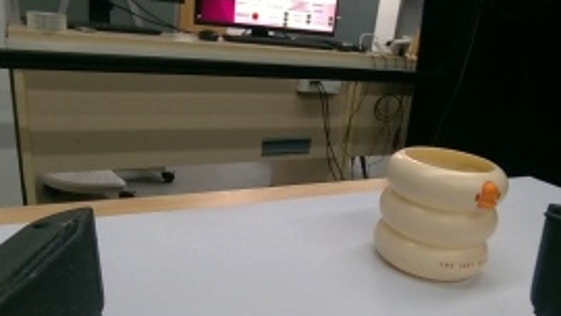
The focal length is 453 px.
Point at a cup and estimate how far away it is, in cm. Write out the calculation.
Pixel: (439, 213)
Edge pixels: (381, 201), (495, 227)
Apparent span = sqrt((495 - 381)**2 + (227 - 201)**2) = 117 px
True span ~ 9.6 cm
Depth = focal length * true span / apparent span = 453 * 9.6 / 117 = 37.2 cm
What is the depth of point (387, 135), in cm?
195.7
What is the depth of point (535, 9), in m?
1.26
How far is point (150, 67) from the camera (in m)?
1.12
